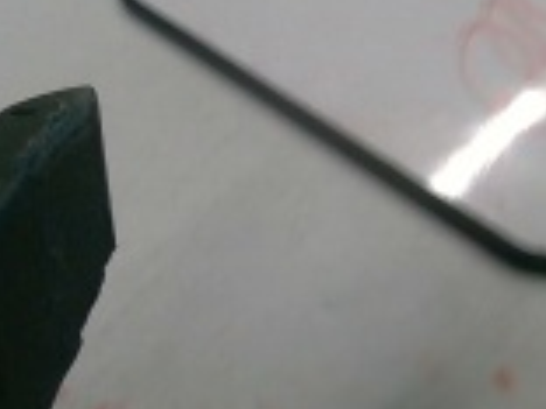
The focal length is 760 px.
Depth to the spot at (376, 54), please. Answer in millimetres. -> approx. 189 millimeters
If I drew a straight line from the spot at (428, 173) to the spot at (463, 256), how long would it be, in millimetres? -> approx. 21 millimeters
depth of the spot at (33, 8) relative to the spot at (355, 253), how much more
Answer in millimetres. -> approx. 63 millimeters
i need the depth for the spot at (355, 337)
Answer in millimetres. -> approx. 150 millimeters
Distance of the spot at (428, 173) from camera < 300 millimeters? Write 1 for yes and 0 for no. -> 1
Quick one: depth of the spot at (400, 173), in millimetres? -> approx. 168 millimeters
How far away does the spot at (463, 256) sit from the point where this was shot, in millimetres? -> approx. 156 millimeters
